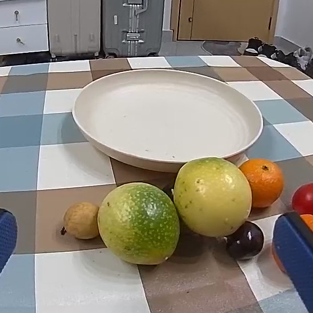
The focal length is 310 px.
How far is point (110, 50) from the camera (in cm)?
186.1
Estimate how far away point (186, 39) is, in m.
2.583
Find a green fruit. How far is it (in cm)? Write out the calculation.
Position in the image: (138, 224)
Opposite edges: (97, 224), (180, 224)
Span in the image = 180 - 97 = 83 px
True span ≈ 5.4 cm
Distance = focal length · true span / span in the image = 310 · 5.4 / 83 = 20.2 cm
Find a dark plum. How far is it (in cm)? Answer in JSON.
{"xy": [245, 240], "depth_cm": 20.2}
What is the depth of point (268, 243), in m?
0.212
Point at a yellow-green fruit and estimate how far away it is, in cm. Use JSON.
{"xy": [211, 197], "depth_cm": 18.9}
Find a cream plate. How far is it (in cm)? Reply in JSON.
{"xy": [169, 114], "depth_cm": 38.2}
